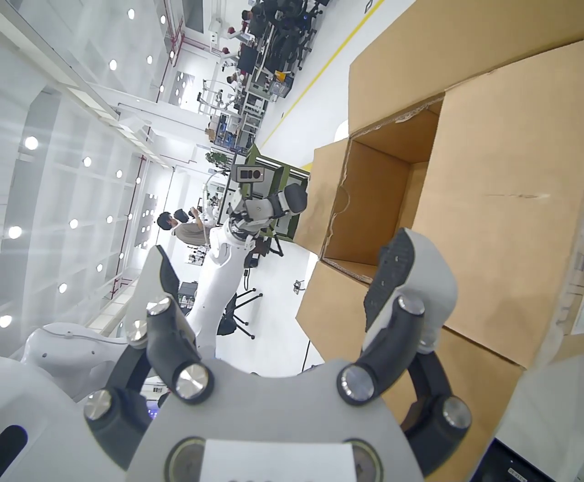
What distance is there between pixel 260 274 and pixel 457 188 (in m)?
3.327

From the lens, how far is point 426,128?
0.960 ft

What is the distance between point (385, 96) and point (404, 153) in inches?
4.92

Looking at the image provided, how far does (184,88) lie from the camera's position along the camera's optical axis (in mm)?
5814

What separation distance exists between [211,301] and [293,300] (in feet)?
5.672

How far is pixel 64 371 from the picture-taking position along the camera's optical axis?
1.007 ft

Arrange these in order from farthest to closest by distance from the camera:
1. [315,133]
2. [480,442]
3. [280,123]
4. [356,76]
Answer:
1. [280,123]
2. [315,133]
3. [356,76]
4. [480,442]

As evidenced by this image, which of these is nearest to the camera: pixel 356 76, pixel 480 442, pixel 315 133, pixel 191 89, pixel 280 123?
pixel 480 442

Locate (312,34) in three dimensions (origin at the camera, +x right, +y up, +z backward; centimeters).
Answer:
(54.2, 357.3, -373.6)

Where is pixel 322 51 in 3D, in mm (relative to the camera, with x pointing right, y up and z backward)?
(570, 2610, -3018)

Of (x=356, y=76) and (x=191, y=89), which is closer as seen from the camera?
(x=356, y=76)

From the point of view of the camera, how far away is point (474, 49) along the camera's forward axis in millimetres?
178

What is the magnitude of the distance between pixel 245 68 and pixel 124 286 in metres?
6.746

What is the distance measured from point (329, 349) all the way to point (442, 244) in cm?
20.3

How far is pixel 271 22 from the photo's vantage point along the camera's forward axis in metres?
3.533

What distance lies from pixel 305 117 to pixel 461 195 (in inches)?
127.90

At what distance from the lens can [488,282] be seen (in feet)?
0.506

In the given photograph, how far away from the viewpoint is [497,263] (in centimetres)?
15.2

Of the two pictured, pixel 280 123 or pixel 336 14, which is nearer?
pixel 336 14

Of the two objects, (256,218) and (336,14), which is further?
(336,14)

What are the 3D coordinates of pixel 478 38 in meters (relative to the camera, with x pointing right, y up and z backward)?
(0.179, 0.177, -0.173)

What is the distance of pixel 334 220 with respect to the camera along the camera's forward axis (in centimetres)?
40.6

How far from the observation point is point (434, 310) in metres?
0.071
